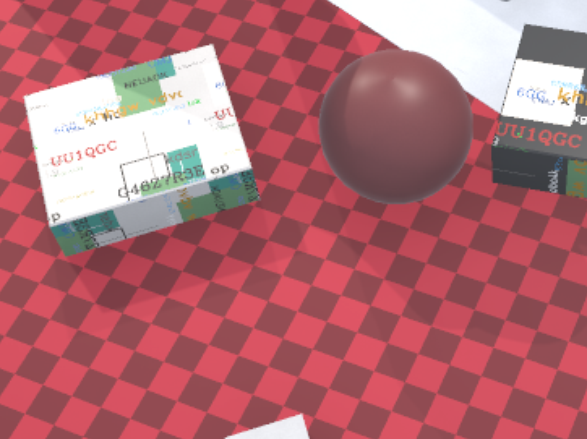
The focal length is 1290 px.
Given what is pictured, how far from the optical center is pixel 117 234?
1.890 feet

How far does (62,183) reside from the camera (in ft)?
1.872

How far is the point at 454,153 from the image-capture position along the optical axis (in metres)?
0.534

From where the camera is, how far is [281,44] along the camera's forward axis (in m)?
0.634
